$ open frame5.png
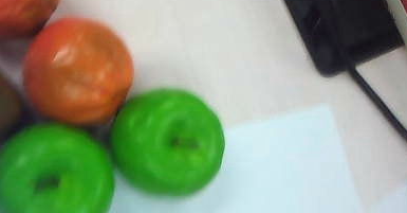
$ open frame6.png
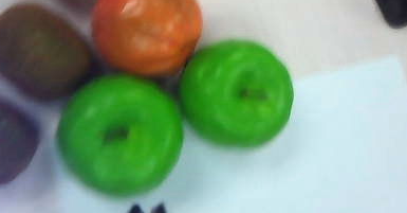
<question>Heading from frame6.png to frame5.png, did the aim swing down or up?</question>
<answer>up</answer>
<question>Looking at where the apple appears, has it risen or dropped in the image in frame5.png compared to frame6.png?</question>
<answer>dropped</answer>
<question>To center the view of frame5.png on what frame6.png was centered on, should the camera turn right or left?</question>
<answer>left</answer>
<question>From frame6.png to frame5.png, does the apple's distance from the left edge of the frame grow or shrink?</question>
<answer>shrink</answer>
